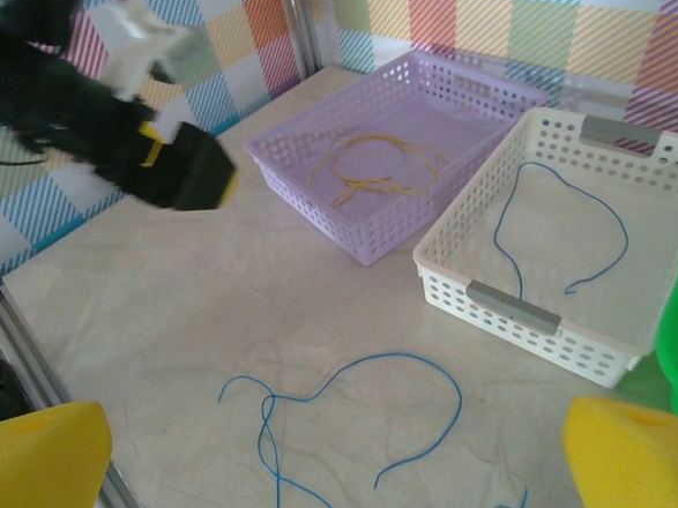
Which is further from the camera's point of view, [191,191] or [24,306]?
[24,306]

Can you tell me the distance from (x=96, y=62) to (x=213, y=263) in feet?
1.211

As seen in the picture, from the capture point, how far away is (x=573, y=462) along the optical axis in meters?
0.093

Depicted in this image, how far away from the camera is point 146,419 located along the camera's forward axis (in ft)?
1.523

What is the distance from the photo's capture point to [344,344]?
48.6 cm

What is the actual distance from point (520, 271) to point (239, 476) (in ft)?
1.174

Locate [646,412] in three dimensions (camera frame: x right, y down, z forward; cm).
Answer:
(5.6, 2.9, 8.4)

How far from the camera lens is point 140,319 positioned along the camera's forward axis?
0.558 metres

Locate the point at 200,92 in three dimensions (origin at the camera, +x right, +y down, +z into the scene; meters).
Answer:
(-0.254, -0.295, 0.821)

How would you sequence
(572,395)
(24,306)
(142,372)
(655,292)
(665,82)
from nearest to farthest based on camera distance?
(572,395) < (655,292) < (142,372) < (665,82) < (24,306)

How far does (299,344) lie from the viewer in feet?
1.623

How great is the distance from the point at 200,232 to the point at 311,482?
38.4 centimetres

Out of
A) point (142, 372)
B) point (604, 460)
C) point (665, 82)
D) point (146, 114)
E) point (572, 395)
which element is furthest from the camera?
point (665, 82)

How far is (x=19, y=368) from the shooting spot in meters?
0.536

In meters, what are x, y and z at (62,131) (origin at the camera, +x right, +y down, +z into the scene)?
(-0.178, -0.079, 0.285)

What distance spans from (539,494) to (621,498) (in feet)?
1.122

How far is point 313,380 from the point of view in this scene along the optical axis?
0.464m

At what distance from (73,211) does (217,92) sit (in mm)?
335

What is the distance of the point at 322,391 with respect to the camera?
453 millimetres

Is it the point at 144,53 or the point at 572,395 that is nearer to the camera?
the point at 144,53

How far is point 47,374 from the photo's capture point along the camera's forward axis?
52.5 centimetres

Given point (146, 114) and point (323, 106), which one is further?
point (323, 106)

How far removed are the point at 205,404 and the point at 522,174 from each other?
483 mm
